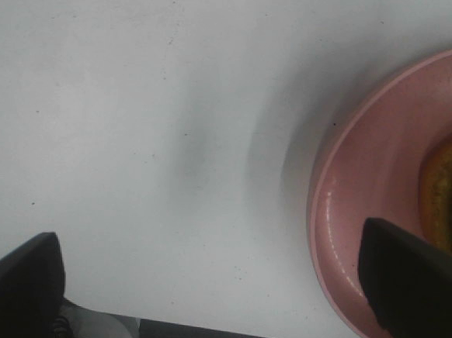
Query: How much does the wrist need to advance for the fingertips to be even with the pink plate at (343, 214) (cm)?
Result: About 12.3 cm, forward only.
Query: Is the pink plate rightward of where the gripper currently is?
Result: yes
